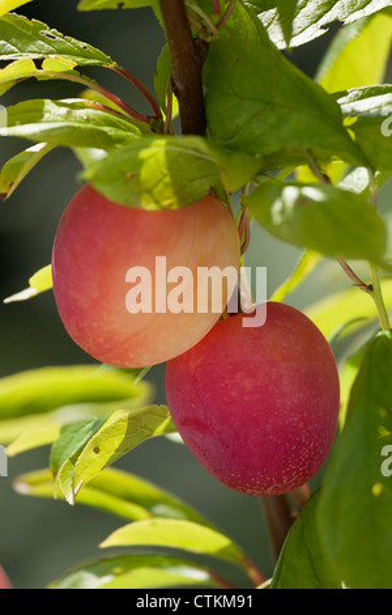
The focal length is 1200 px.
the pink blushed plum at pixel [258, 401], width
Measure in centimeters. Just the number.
4.1
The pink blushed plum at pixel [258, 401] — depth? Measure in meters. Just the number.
0.253
